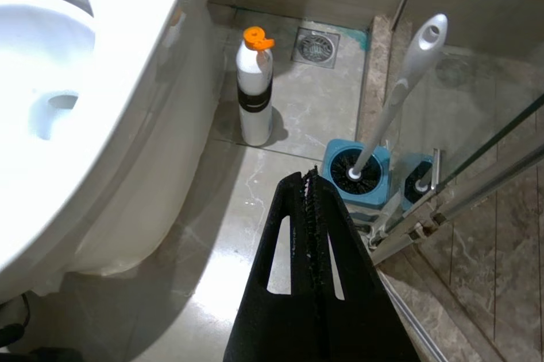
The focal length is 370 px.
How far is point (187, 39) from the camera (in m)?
0.434
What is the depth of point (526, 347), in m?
0.611
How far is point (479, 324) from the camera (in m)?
0.619
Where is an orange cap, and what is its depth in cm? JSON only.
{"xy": [257, 43], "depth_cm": 51.7}
